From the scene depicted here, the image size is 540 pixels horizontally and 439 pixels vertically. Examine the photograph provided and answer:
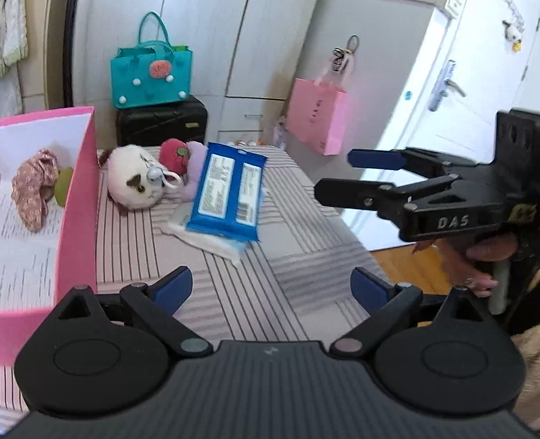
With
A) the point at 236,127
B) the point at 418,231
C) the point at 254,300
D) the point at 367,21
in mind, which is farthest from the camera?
the point at 236,127

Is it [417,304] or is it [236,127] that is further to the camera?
[236,127]

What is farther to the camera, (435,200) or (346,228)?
(346,228)

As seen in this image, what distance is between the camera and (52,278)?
18.7 centimetres

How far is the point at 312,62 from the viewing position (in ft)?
3.388

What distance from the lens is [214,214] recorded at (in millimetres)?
276

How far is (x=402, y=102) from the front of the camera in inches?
27.43

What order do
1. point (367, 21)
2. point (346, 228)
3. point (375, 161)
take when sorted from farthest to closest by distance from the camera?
point (367, 21), point (346, 228), point (375, 161)

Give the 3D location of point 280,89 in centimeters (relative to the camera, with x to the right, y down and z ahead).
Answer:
(5.2, -63.6, 117.5)

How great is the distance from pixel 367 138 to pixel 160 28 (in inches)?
34.17

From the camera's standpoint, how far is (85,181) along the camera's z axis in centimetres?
20.7

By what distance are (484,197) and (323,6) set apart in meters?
1.243

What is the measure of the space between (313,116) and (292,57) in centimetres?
37.7

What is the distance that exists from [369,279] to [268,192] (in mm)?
287

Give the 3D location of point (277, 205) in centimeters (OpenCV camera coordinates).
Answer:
(1.1, -2.0, 37.5)

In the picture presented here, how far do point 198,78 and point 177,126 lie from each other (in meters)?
0.279

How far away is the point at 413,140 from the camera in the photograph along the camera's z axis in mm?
823

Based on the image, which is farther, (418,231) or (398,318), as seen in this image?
(418,231)

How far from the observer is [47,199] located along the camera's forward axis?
0.816 ft

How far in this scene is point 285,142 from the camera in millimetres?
1259

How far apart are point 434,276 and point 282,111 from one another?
1.270m

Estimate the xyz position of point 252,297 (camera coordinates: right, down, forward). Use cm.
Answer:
(-1.7, 7.8, 25.5)

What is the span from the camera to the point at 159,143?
0.856m
